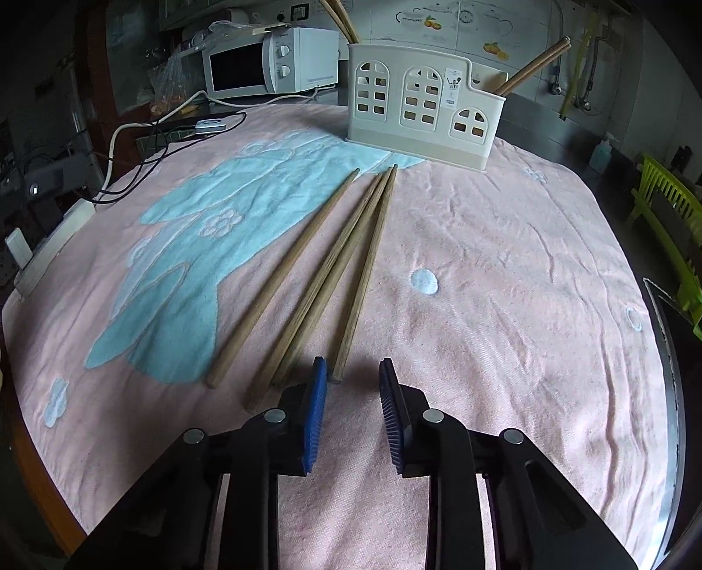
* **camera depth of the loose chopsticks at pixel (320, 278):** 167 millimeters.
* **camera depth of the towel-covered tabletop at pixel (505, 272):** 177 millimeters.
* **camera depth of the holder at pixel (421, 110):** 253 millimeters.
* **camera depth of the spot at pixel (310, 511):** 88 millimeters.
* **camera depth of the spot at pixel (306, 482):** 97 millimeters.
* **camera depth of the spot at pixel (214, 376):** 124 millimeters.
